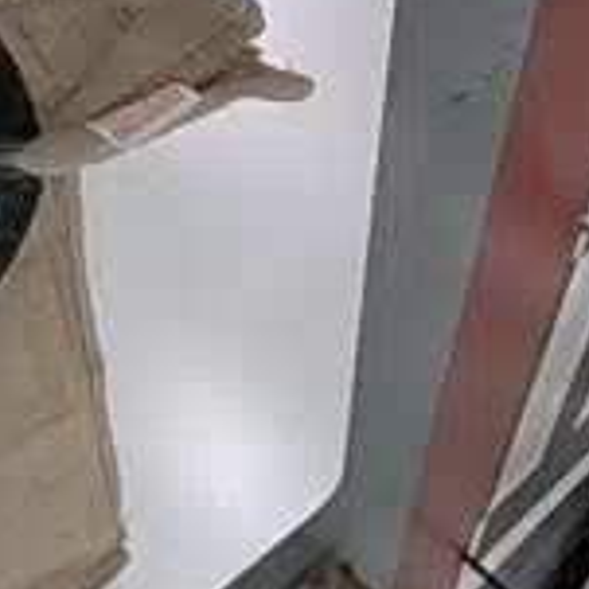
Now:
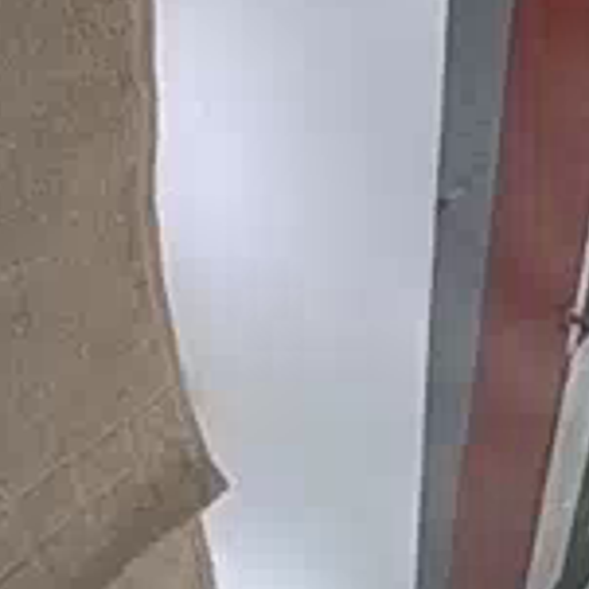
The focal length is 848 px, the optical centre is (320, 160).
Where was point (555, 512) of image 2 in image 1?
[542, 404]
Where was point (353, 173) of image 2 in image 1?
[287, 25]
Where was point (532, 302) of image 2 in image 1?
[542, 204]
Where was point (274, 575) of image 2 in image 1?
[190, 403]
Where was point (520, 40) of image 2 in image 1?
out of view
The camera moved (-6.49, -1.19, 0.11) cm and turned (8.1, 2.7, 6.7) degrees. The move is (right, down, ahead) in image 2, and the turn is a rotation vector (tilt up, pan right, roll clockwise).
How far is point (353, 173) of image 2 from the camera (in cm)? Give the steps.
In image 1: (287, 25)
Lens distortion: small
Without the rotation = (287, 25) rotated by (-8.1, -2.7, -6.7) degrees = (239, 153)
Disparity in x = 239 − 353 = -114 px
Pixels from centre = 239 − 320 = -81 px
Depth = (focal length × move right − pixels from centre × move ahead) ÷ disparity = (848 × (-6.49) − (-81) × 0.11) ÷ (-114) = (-5503.52 − (-8.91)) ÷ (-114) = -5494.61 ÷ (-114) = 48.2 cm
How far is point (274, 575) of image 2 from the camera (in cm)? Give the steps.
In image 1: (190, 403)
Lens distortion: small
Without the rotation = (190, 403) rotated by (-8.1, -2.7, -6.7) degrees = (179, 559)
Disparity in x = 179 − 274 = -95 px
Pixels from centre = 179 − 320 = -141 px
Depth = (focal length × move right − pixels from centre × move ahead) ÷ disparity = (848 × (-6.49) − (-141) × 0.11) ÷ (-95) = (-5503.52 − (-15.51)) ÷ (-95) = -5488.01 ÷ (-95) = 57.8 cm
